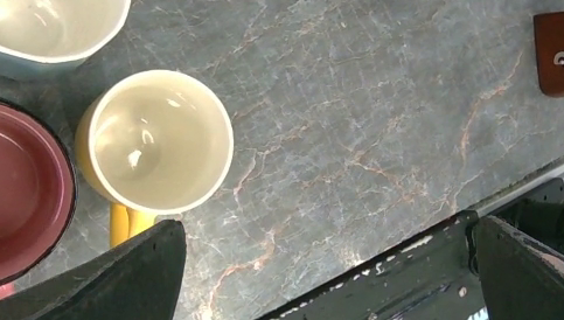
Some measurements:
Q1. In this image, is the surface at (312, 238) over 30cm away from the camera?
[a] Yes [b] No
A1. a

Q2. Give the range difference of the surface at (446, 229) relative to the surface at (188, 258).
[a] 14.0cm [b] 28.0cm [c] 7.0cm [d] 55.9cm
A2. a

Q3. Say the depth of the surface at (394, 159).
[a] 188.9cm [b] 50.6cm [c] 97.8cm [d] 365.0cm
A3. b

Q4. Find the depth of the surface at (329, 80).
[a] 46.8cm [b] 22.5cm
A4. a

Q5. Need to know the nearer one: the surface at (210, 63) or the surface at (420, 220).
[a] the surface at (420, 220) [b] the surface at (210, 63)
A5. b

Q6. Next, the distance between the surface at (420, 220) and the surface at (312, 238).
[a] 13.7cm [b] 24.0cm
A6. a

